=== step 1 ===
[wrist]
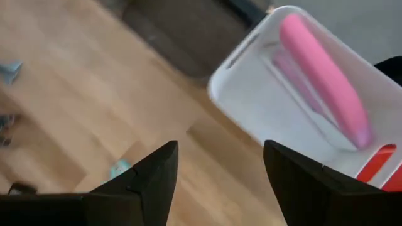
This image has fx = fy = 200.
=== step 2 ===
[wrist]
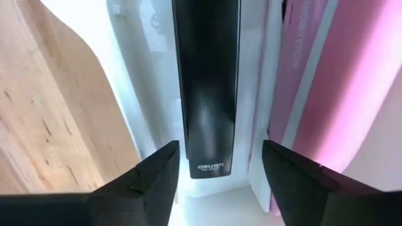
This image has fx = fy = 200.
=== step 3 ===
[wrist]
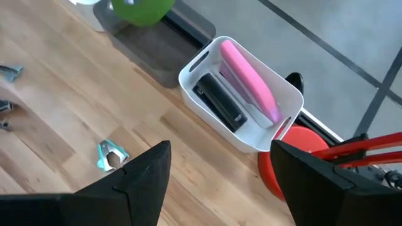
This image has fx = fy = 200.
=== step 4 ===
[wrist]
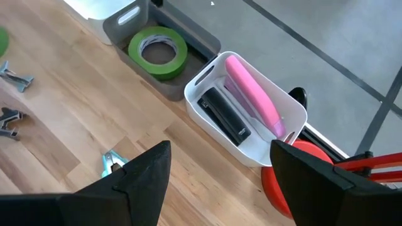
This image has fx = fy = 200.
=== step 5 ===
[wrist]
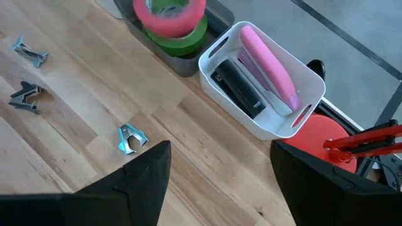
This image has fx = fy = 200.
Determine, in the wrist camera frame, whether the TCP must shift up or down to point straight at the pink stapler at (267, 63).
Up
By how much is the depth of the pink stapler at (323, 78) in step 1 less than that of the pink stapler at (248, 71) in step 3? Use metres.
0.14 metres
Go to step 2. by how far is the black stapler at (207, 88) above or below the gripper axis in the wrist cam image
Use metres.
0.03 metres up
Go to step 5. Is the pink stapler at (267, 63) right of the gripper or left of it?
Right
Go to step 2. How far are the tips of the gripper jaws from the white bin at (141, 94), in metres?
0.07 metres
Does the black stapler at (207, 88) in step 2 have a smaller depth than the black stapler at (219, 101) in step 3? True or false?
True
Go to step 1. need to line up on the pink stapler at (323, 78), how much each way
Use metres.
0.12 metres to the right and 0.01 metres up
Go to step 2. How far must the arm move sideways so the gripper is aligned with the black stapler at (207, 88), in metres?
0.01 metres to the left
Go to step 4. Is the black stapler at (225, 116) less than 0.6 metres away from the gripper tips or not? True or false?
True
